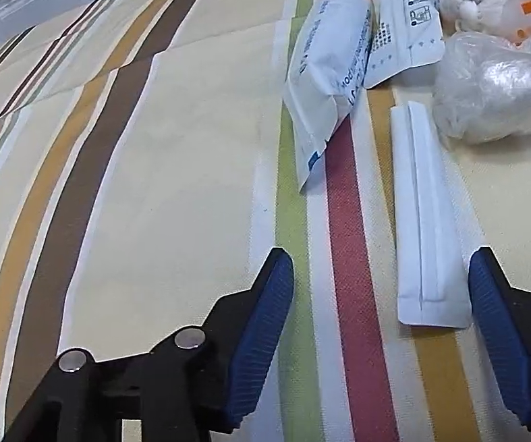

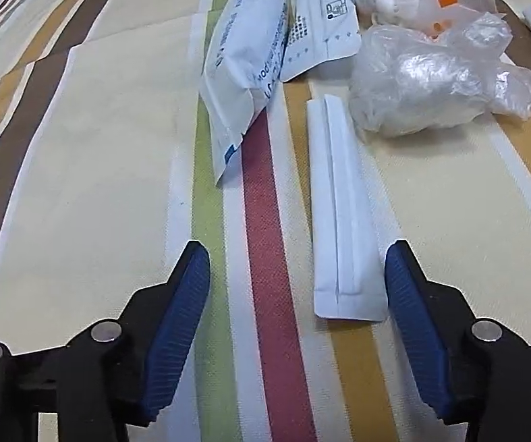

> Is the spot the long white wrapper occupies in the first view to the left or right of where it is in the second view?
right
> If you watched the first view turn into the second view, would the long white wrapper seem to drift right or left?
left
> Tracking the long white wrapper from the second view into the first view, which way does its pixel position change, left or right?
right
